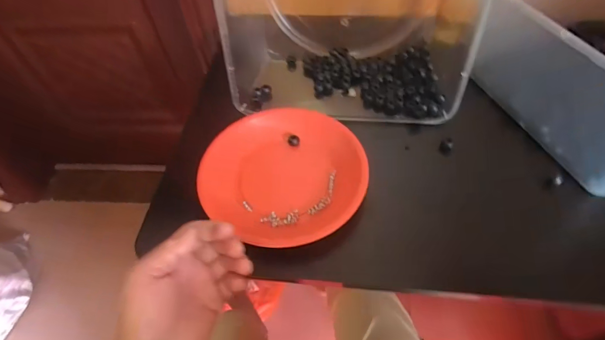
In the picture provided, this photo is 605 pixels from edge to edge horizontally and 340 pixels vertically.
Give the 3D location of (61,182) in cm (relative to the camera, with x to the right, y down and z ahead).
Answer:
(-91.0, 4.9, 131.2)

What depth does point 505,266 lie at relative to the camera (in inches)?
20.77

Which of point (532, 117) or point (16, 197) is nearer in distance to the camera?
point (532, 117)

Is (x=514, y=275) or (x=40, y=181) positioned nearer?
(x=514, y=275)

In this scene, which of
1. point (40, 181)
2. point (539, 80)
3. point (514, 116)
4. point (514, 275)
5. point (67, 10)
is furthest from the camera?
point (40, 181)

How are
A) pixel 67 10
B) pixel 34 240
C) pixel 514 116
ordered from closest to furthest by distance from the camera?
pixel 514 116, pixel 67 10, pixel 34 240

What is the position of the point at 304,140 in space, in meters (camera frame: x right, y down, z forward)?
(0.002, -0.039, 0.460)

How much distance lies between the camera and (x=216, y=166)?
0.422 meters

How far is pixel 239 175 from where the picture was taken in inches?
16.95

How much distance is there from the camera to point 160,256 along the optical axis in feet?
0.876

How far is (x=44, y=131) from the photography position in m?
1.344

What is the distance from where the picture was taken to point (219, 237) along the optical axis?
0.986ft

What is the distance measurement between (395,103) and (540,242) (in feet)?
0.933

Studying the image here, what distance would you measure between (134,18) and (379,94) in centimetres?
72.3

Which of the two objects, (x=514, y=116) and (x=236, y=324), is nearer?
(x=514, y=116)

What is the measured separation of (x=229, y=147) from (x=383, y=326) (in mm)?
388

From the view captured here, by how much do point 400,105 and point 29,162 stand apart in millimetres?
1498

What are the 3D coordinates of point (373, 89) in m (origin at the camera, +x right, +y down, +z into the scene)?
(0.101, -0.114, 0.495)

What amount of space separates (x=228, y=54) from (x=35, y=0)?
30.00 inches

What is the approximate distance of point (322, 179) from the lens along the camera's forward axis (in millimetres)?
441

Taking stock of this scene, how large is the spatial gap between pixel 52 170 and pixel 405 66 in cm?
152.8

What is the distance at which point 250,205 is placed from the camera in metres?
0.413

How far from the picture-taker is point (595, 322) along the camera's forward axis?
916 mm
